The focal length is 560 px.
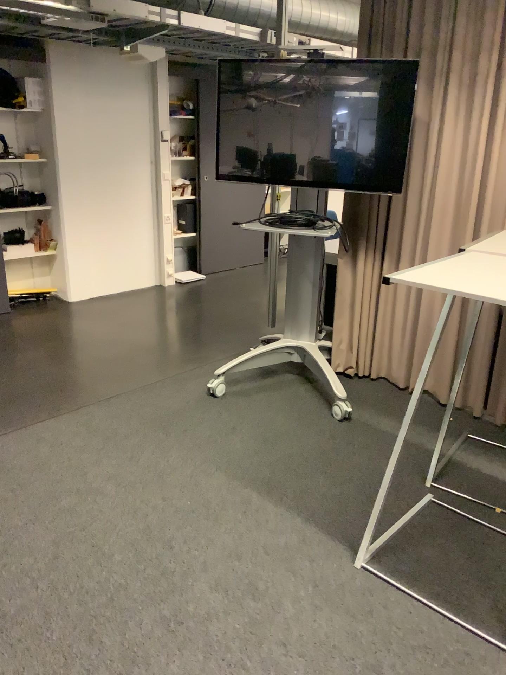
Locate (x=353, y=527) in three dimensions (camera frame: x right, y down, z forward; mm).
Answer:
(409, 798, 2270)

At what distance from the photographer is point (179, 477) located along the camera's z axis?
2.58m

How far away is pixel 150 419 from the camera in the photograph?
10.1 feet

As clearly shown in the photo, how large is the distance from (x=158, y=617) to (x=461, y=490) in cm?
143

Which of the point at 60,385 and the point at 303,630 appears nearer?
the point at 303,630

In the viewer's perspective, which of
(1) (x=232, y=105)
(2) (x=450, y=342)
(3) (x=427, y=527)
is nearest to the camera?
(3) (x=427, y=527)

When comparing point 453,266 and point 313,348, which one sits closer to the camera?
point 453,266

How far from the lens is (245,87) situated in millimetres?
3121

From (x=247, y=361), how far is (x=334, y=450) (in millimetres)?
922

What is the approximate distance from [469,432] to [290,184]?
5.48ft

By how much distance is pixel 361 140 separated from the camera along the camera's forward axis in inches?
117

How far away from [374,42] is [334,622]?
295cm

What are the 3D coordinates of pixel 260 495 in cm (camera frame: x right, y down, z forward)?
(4, 72, 246)

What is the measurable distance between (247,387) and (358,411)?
2.29 ft

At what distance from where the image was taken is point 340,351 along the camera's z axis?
12.2 ft

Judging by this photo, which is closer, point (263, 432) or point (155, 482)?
point (155, 482)

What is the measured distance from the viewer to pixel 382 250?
3.43 meters

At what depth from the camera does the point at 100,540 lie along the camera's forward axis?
7.09ft

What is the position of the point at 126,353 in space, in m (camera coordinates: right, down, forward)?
(-0.89, 0.17, 4.00)

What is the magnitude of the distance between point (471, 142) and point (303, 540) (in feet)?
6.97

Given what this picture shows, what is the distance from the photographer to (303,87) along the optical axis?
300cm

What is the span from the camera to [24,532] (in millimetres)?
2195

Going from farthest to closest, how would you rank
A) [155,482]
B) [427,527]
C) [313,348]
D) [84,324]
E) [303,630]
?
[84,324], [313,348], [155,482], [427,527], [303,630]
